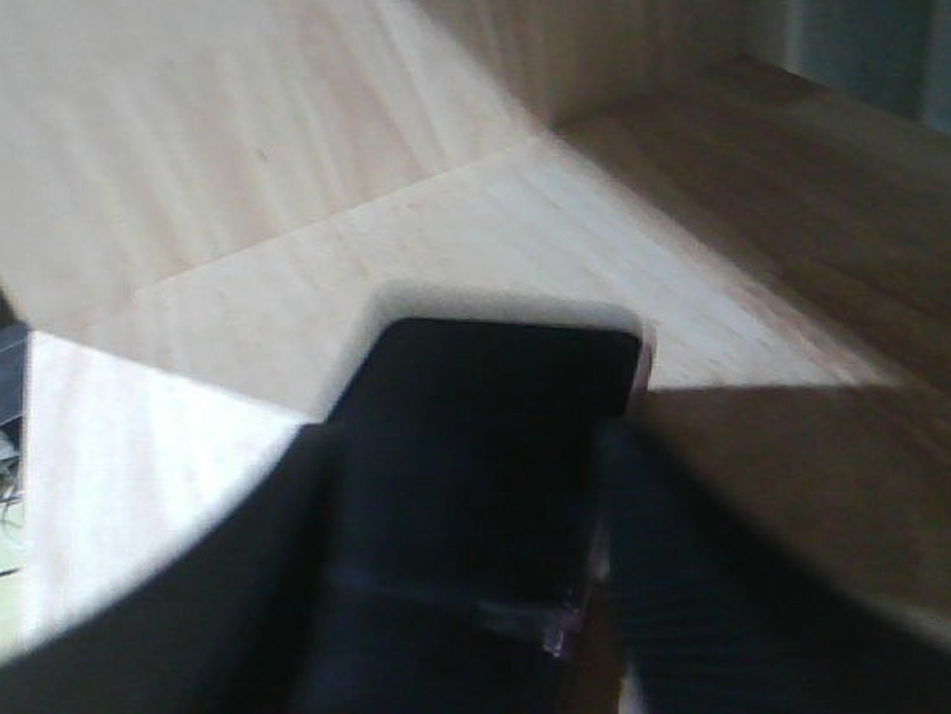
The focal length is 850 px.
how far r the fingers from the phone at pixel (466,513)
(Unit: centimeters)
9cm
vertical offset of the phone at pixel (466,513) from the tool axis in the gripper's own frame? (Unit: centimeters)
down 6cm
